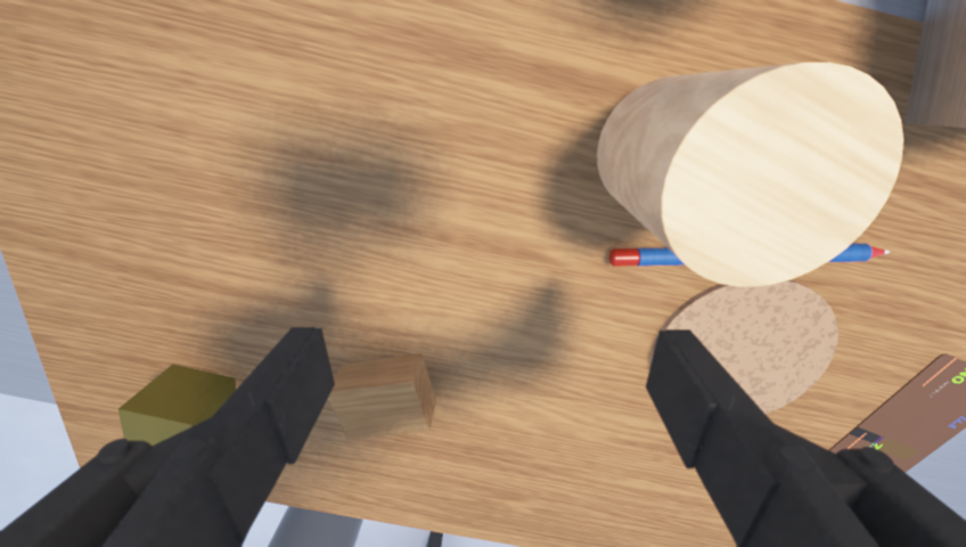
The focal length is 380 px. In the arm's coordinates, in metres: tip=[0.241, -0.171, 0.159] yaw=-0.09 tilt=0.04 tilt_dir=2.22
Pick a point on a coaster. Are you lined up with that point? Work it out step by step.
Coaster: pixel (763, 336)
Where the gripper would land: (494, 258)
Error right in the picture ≈ 0.139 m
Error up in the picture ≈ -0.040 m
Picture right, in the arm's axes = (cos(yaw), sin(yaw)) = (cos(-0.09), sin(-0.09)) = (0.996, -0.090)
Picture up, in the arm's axes = (-sin(yaw), cos(yaw)) = (0.090, 0.996)
Move = error right × picture right + error up × picture up = 0.139 × (0.996, -0.090) + (-0.040) × (0.090, 0.996) = (0.135, -0.052) m
Target = tip + move = (0.241, -0.171) + (0.135, -0.052) = (0.376, -0.223) m
Length of the move = √(0.135² + (-0.052)²) = 0.145 m
Lined up (within 0.02 m)? 0.145 ≥ 0.02, so no
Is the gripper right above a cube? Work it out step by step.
Cube: pixel (173, 403)
Where the gripper would land: (494, 258)
Error right in the picture ≈ -0.172 m
Error up in the picture ≈ -0.075 m
Picture right, in the arm's axes = (cos(yaw), sin(yaw)) = (cos(-0.09), sin(-0.09)) = (0.996, -0.090)
Picture up, in the arm's axes = (-sin(yaw), cos(yaw)) = (0.090, 0.996)
Move = error right × picture right + error up × picture up = -0.172 × (0.996, -0.090) + (-0.075) × (0.090, 0.996) = (-0.178, -0.059) m
Target = tip + move = (0.241, -0.171) + (-0.178, -0.059) = (0.063, -0.230) m
Length of the move = √((-0.178)² + (-0.059)²) = 0.188 m
Lined up (within 0.02 m)? 0.188 ≥ 0.02, so no
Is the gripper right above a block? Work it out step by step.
Block: pixel (384, 397)
Where the gripper would land: (494, 258)
Error right in the picture ≈ -0.057 m
Error up in the picture ≈ -0.068 m
Picture right, in the arm's axes = (cos(yaw), sin(yaw)) = (cos(-0.09), sin(-0.09)) = (0.996, -0.090)
Picture up, in the arm's axes = (-sin(yaw), cos(yaw)) = (0.090, 0.996)
Move = error right × picture right + error up × picture up = -0.057 × (0.996, -0.090) + (-0.068) × (0.090, 0.996) = (-0.063, -0.063) m
Target = tip + move = (0.241, -0.171) + (-0.063, -0.063) = (0.178, -0.234) m
Length of the move = √((-0.063)² + (-0.063)²) = 0.089 m
Lined up (within 0.02 m)? 0.089 ≥ 0.02, so no
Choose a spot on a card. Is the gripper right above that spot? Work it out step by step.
Card: pixel (916, 415)
Where the gripper would land: (494, 258)
Error right in the picture ≈ 0.242 m
Error up in the picture ≈ -0.094 m
Picture right, in the arm's axes = (cos(yaw), sin(yaw)) = (cos(-0.09), sin(-0.09)) = (0.996, -0.090)
Picture up, in the arm's axes = (-sin(yaw), cos(yaw)) = (0.090, 0.996)
Move = error right × picture right + error up × picture up = 0.242 × (0.996, -0.090) + (-0.094) × (0.090, 0.996) = (0.233, -0.115) m
Target = tip + move = (0.241, -0.171) + (0.233, -0.115) = (0.474, -0.286) m
Length of the move = √(0.233² + (-0.115)²) = 0.260 m
Lined up (within 0.02 m)? 0.260 ≥ 0.02, so no
